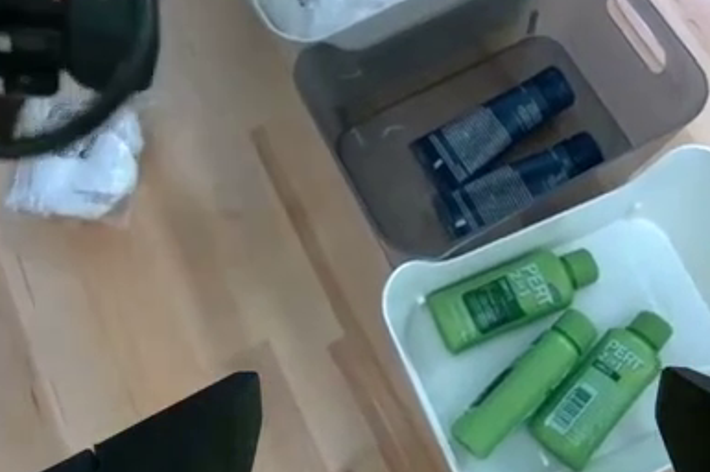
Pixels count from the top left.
open gripper how much for the bright green little bottle at 522,292? Reply in plain English.
Maybe 3.6 centimeters.

What's the range from the camera to the white tray at 650,229? Reply in plain English.
About 37.8 centimeters from the camera.

what is distance of the bright green little bottle at 522,292 to the camera
Reply in plain English.
Maybe 34.2 centimeters.

